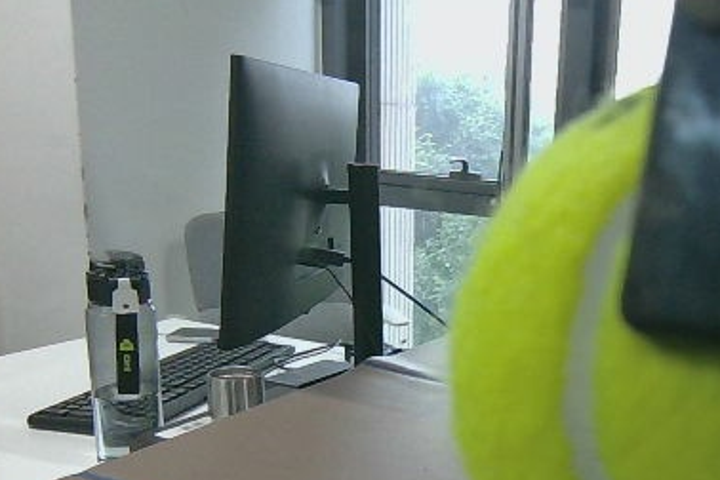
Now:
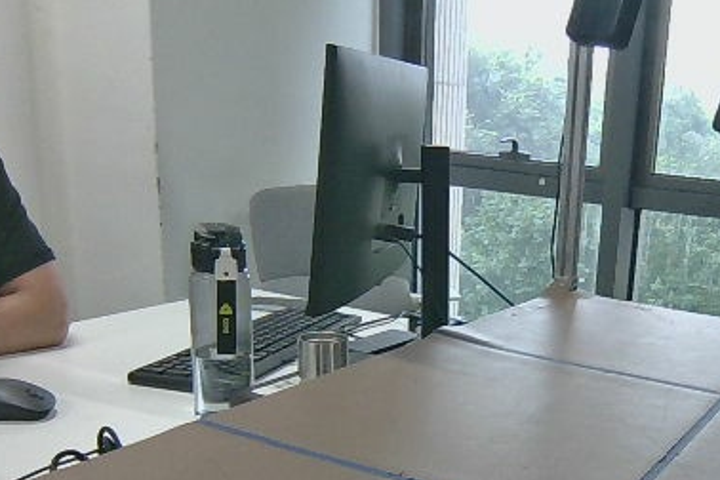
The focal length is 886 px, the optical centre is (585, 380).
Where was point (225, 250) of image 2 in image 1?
[124, 281]
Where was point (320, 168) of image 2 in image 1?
[230, 189]
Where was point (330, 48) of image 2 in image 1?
[236, 60]
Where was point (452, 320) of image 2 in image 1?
[388, 349]
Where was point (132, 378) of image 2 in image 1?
[32, 421]
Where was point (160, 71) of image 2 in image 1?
[86, 93]
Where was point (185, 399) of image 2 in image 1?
[88, 443]
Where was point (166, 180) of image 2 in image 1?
[94, 206]
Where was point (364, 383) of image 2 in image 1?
[278, 424]
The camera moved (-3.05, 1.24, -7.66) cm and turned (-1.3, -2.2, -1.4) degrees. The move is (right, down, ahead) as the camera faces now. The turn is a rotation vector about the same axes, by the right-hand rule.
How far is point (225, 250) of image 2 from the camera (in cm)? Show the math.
Same point in image 1: (124, 281)
Lens distortion: small
Without the rotation = (124, 281) rotated by (1.3, 2.2, 1.4) degrees = (168, 252)
Parallax in x = 168 - 225 = -57 px
Pixels from centre = 168 - 585 = -417 px
Depth = (focal length · move right - pixels from centre · move ahead) / parallax = (886 · (-3.05) - (-417) · (-7.66)) / (-57) = (-2702.3 - 3194.22) / (-57) = -5896.52 / (-57) = 103.4 cm
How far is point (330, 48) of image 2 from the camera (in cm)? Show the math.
Same point in image 1: (236, 60)
Lens distortion: small
Without the rotation = (236, 60) rotated by (1.3, 2.2, 1.4) degrees = (280, 34)
Parallax in x = 280 - 330 = -50 px
Pixels from centre = 280 - 585 = -305 px
Depth = (focal length · move right - pixels from centre · move ahead) / parallax = (886 · (-3.05) - (-305) · (-7.66)) / (-50) = (-2702.3 - 2336.3) / (-50) = -5038.6 / (-50) = 100.8 cm
